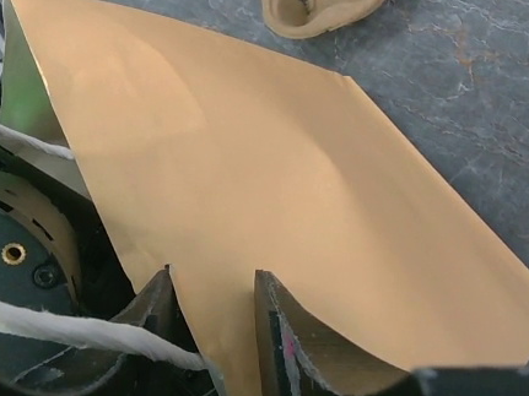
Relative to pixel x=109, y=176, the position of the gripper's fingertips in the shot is lower.
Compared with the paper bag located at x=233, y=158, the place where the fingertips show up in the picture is lower.
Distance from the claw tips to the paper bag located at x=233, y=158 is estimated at 5cm.
